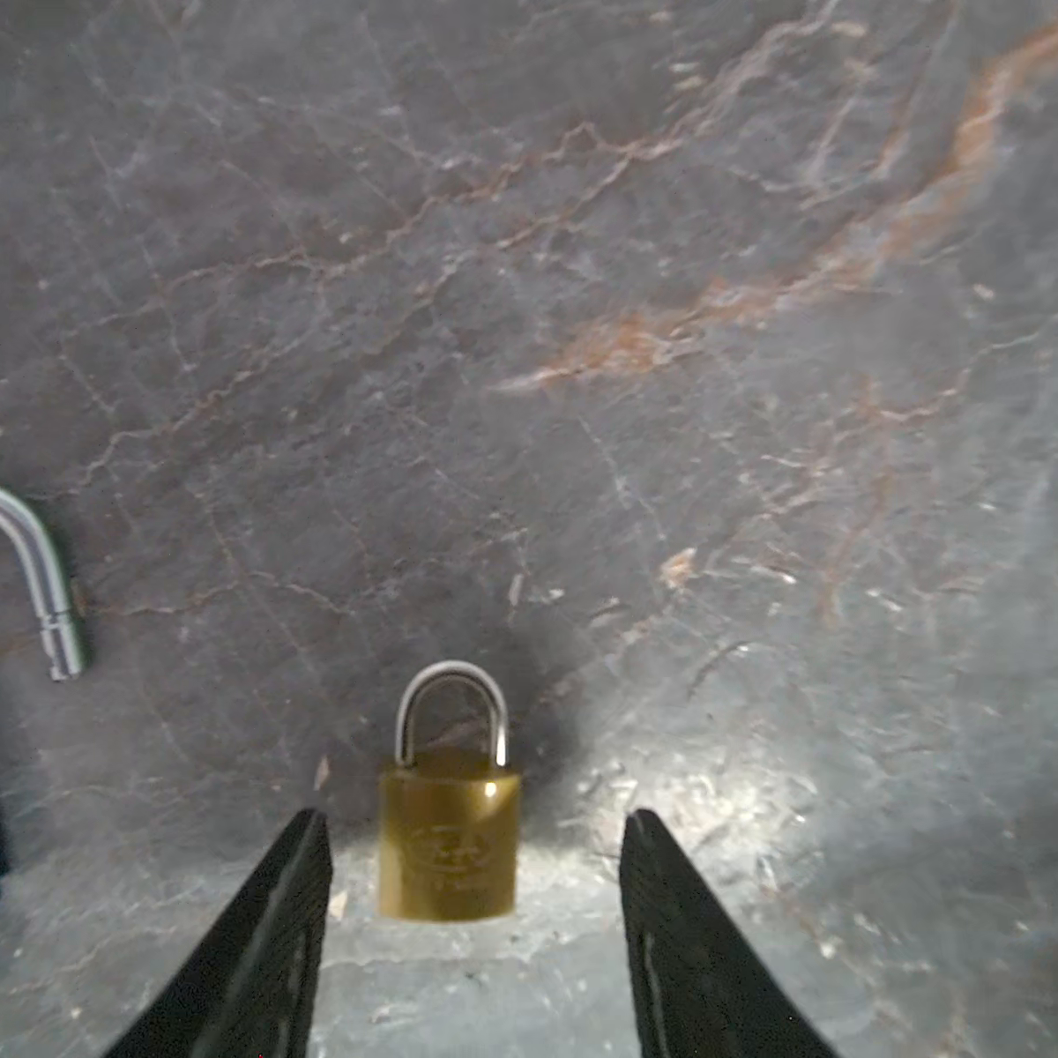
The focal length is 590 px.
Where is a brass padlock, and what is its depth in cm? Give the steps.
Position in the image: (445, 791)
Opposite edges: (380, 791), (519, 792)
Size in the image = sqrt((519 - 380)^2 + (792 - 791)^2) = 139 px
Actual size ≈ 2.5 cm
Distance from the camera = focal length * actual size / size in the image = 590 * 2.5 / 139 = 10.6 cm
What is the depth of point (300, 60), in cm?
10.4
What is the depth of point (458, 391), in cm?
10.9
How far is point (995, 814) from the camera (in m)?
0.118
